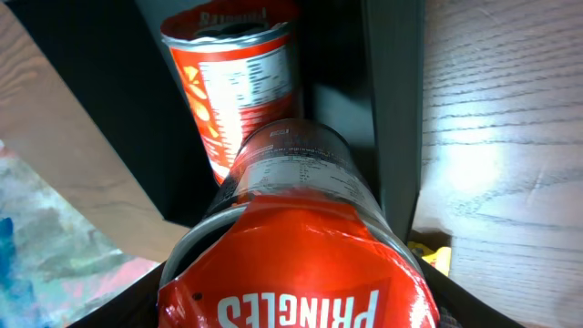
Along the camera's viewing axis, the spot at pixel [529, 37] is 130 mm out.
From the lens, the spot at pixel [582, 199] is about 164 mm away.
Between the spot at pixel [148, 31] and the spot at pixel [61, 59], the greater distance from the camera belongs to the spot at pixel [148, 31].
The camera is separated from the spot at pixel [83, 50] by 187 mm.
